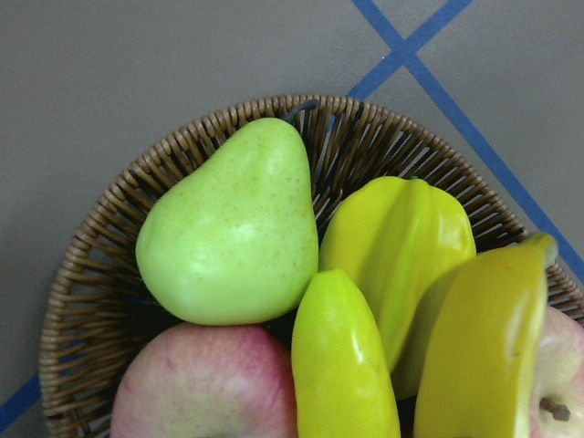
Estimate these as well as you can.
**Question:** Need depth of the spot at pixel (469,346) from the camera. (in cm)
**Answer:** Approximately 11.7cm

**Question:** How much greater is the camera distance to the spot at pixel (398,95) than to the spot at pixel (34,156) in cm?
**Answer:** Approximately 3.7cm

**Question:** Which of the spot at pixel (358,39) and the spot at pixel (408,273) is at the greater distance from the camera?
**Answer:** The spot at pixel (358,39)

